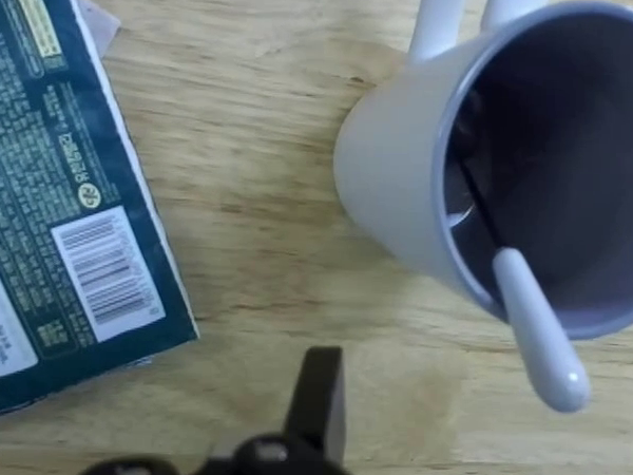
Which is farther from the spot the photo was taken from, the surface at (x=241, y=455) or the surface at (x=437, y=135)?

the surface at (x=437, y=135)

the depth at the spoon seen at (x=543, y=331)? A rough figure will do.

164mm

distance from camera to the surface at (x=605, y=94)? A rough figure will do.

229mm

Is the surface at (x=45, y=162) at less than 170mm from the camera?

no

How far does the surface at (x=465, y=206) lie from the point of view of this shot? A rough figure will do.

315mm

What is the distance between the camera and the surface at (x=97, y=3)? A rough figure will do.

281mm

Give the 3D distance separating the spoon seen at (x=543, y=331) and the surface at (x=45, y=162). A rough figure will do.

169mm

